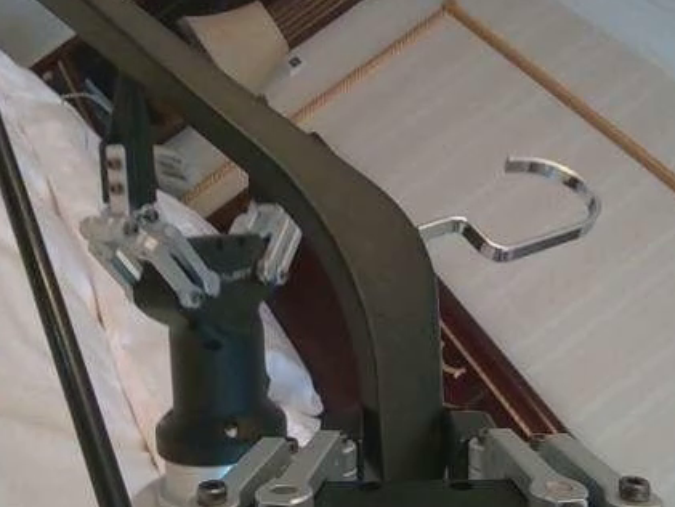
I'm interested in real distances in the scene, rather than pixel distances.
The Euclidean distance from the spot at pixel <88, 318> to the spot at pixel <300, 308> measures 1.20 m.
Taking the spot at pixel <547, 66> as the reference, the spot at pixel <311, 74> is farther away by 0.39 m.
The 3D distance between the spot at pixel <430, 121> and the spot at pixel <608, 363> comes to 1.11 m.
